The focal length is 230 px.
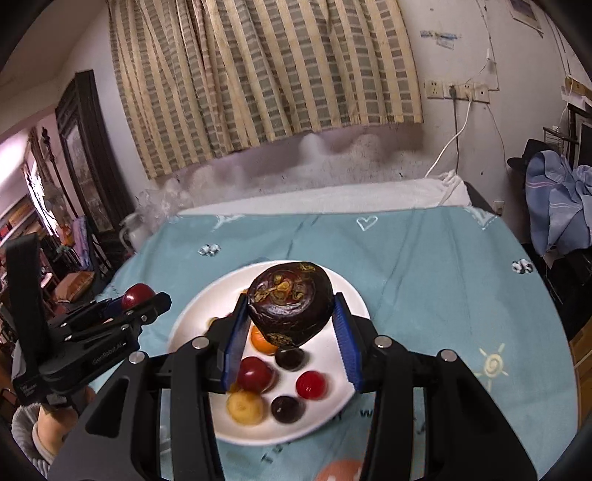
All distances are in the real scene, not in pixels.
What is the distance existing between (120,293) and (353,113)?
0.969 metres

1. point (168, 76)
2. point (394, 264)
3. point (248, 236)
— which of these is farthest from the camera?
point (168, 76)

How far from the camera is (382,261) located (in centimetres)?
32.2

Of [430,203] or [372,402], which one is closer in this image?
[372,402]

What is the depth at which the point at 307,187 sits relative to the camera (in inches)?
42.43

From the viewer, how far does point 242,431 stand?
16.1 centimetres

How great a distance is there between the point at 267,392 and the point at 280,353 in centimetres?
5.0

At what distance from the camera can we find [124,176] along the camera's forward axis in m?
1.252

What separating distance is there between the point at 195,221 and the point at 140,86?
91.9 centimetres

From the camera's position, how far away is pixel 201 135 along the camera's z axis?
878 millimetres

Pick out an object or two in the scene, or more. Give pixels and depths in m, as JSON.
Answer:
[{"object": "dark purple mangosteen", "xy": [291, 307], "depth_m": 0.102}, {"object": "red fruit", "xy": [311, 385], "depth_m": 0.182}, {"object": "apple", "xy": [138, 294], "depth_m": 0.173}]

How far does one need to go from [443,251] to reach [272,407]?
303 millimetres

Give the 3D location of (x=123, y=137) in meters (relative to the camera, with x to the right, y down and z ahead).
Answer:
(-1.120, -0.688, 1.071)

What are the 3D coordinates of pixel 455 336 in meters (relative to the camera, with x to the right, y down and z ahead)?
(0.177, 0.104, 0.186)

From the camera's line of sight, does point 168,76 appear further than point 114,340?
Yes

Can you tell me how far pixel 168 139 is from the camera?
0.974 m

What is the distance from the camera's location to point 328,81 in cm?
68.4

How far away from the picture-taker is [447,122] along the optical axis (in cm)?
71.3
